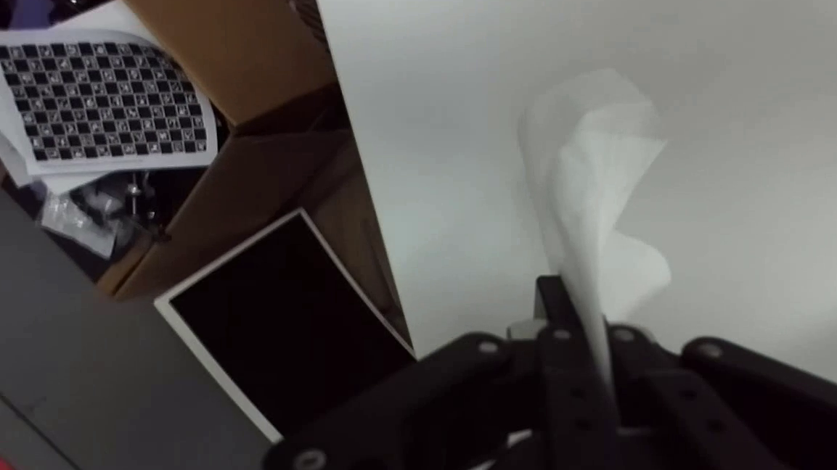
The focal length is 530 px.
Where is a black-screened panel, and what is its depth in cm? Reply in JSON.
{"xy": [290, 323], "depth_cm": 122.8}
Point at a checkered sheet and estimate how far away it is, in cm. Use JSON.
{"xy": [106, 98], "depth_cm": 74.1}
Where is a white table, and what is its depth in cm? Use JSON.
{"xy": [785, 172], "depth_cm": 32.6}
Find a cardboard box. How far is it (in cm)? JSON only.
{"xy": [239, 56], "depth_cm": 78.6}
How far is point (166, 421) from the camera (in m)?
1.289
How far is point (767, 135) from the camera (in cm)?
32.0
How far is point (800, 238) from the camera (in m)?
0.339
